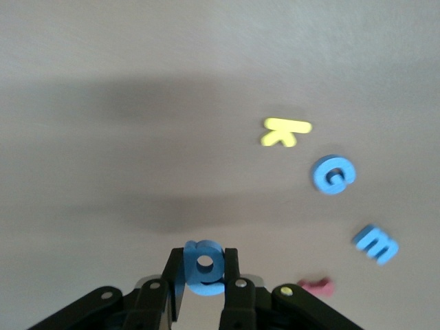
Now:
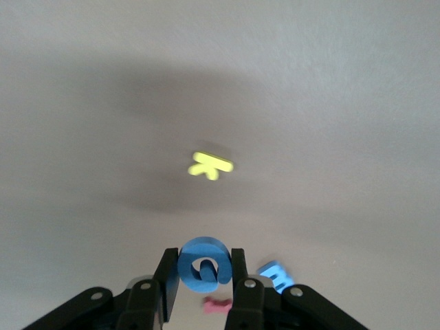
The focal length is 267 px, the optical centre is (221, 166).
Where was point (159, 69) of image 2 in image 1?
[209, 31]
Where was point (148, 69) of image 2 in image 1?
[196, 34]
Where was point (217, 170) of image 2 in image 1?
[294, 134]
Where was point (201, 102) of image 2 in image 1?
[262, 58]
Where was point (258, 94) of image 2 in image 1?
[329, 32]
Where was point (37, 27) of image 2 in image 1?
[62, 17]
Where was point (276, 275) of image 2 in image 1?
[377, 239]
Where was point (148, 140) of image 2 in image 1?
[209, 118]
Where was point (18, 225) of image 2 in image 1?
[84, 246]
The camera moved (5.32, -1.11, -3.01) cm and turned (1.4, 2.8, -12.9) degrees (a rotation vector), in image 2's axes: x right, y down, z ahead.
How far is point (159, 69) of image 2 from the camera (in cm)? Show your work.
In image 1: (209, 31)
Lens distortion: small
Corrected for the turn = (209, 31) rotated by (-1.4, -2.8, 12.9) degrees = (226, 38)
Parallax in x = 226 - 159 = 67 px
Pixels from centre = 226 - 221 = 5 px
Depth = (focal length × move right - pixels from centre × move ahead) / parallax = (267 × 5.32 - 5 × (-3.01)) / 67 = (1420.44 - (-15.05)) / 67 = 1435.49 / 67 = 21.4 cm
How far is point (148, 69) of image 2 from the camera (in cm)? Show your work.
In image 1: (196, 34)
Lens distortion: small
Corrected for the turn = (196, 34) rotated by (-1.4, -2.8, 12.9) degrees = (212, 38)
Parallax in x = 212 - 148 = 64 px
Pixels from centre = 212 - 221 = -9 px
Depth = (focal length × move right - pixels from centre × move ahead) / parallax = (267 × 5.32 - (-9) × (-3.01)) / 64 = (1420.44 - 27.09) / 64 = 1393.35 / 64 = 21.8 cm
